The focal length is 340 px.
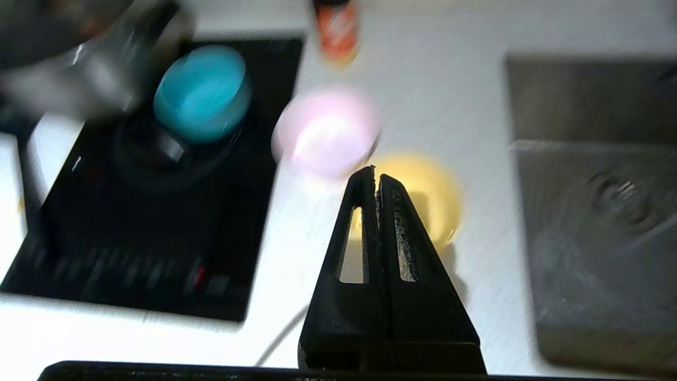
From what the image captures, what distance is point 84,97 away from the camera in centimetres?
44.8

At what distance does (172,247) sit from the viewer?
413 mm

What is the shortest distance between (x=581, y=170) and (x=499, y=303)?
194 millimetres

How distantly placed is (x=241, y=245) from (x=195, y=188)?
4.22 inches

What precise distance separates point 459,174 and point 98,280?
0.452m

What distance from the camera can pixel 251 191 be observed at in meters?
0.429

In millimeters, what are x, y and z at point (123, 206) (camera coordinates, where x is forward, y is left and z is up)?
(446, 285, -16)

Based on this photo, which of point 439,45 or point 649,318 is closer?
point 649,318

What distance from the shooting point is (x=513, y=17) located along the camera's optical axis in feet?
1.758

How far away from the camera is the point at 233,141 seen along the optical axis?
1.542ft

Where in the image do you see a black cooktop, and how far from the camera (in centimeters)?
(133, 211), 44.1 centimeters

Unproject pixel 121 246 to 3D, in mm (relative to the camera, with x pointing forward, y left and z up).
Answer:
(422, 272, -66)

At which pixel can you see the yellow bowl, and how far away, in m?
[422, 191], 0.399 m

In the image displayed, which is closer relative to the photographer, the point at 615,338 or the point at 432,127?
the point at 615,338

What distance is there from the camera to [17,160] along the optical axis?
0.498m

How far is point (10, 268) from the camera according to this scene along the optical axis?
0.431 metres

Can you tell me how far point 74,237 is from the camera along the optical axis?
437 mm

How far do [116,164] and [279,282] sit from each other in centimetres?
29.8
